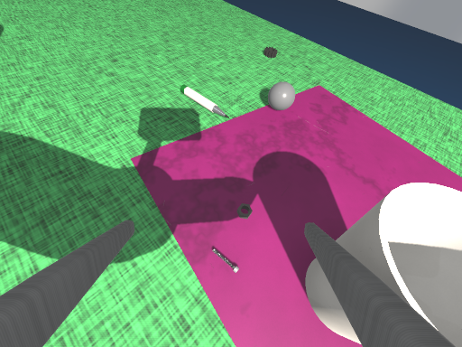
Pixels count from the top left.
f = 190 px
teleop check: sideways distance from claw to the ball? 74 mm to the right
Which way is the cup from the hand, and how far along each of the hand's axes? 134 mm to the right, 23 mm down, 7 mm forward
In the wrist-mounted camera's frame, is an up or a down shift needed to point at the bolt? down
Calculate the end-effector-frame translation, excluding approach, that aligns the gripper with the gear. 80 mm to the right, 207 mm up
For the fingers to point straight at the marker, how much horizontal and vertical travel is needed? 38 mm to the left, 96 mm up
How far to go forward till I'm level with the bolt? 29 mm
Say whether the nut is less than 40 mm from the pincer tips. no
